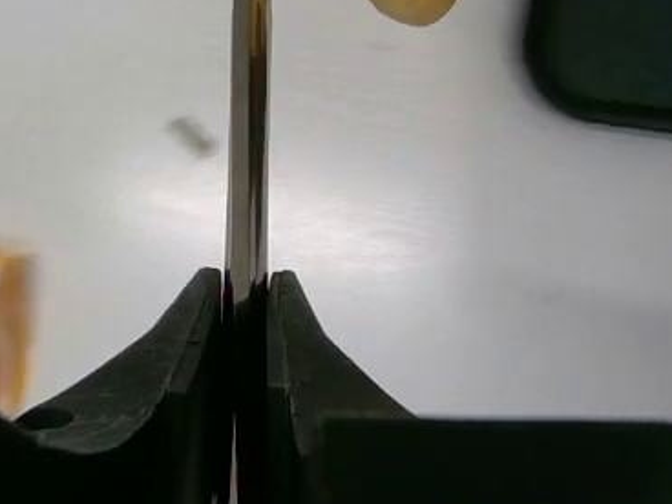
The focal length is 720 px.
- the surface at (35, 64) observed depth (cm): 42
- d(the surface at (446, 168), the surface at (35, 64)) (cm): 26
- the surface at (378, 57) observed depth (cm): 37
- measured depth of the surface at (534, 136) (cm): 35
